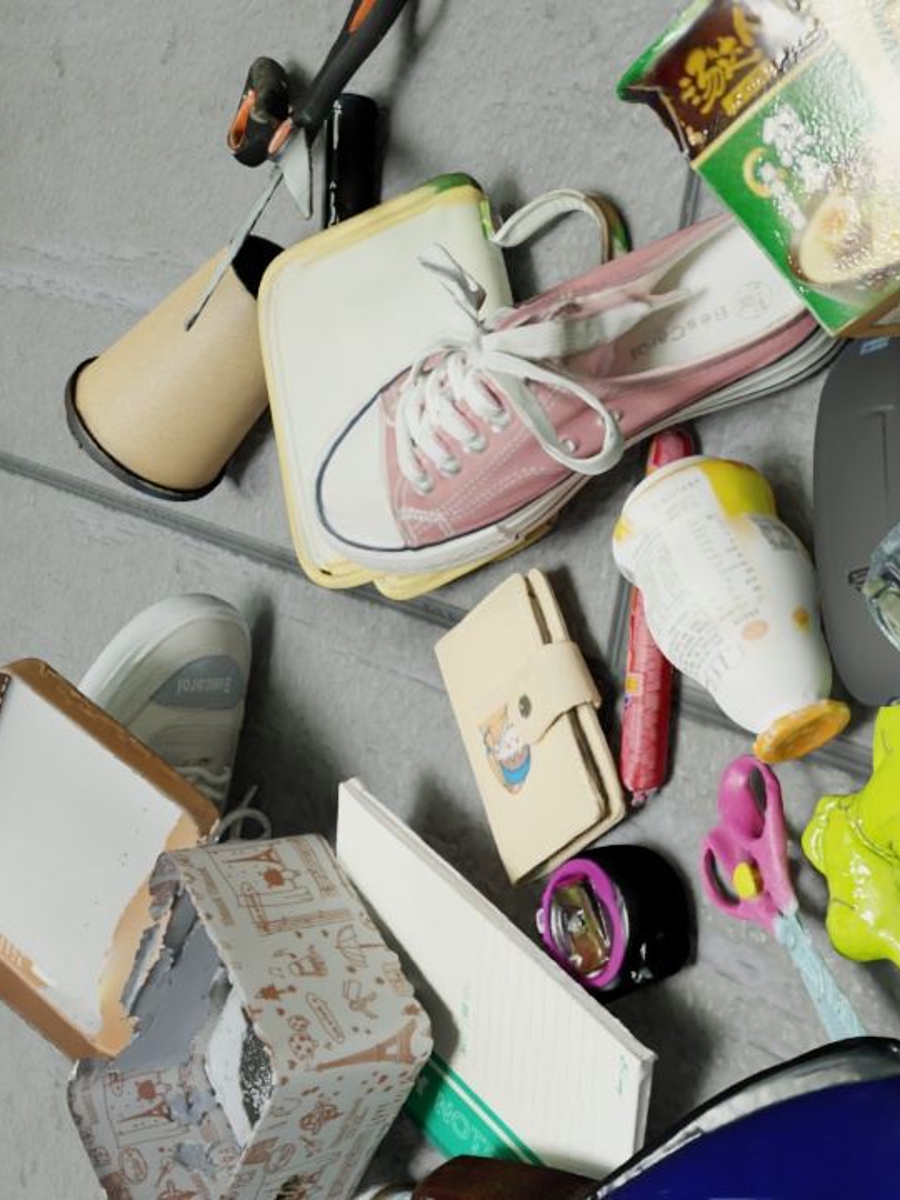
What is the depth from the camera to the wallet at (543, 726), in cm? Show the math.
Edge pixels: (491, 592), (575, 854)
Physical span parallel to the image plane ≈ 11.6 cm
Span in the image = √((575 - 491)² + (854 - 592)²) = 275 px
Focal length ≈ 1530 px
Depth = focal length · physical span / span in the image = 1530 · 11.6 / 275 = 64.5 cm
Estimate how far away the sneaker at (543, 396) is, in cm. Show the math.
Edge pixels: (316, 514), (763, 250)
Physical span parallel to the image plane ≈ 19.0 cm
Span in the image = √((763 - 316)² + (514 - 250)²) = 519 px
Depth = focal length · physical span / span in the image = 1530 · 19.0 / 519 = 56.0 cm
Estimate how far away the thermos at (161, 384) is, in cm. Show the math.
Edge pixels: (68, 425), (282, 250)
Physical span parallel to the image plane ≈ 14.2 cm
Span in the image = √((282 - 68)² + (425 - 250)²) = 276 px
Depth = focal length · physical span / span in the image = 1530 · 14.2 / 276 = 78.7 cm
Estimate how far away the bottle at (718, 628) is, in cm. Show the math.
Edge pixels: (665, 464), (809, 753)
Physical span parallel to the image plane ≈ 11.4 cm
Span in the image = √((809 - 665)² + (753 - 464)²) = 323 px
Depth = focal length · physical span / span in the image = 1530 · 11.4 / 323 = 54.0 cm
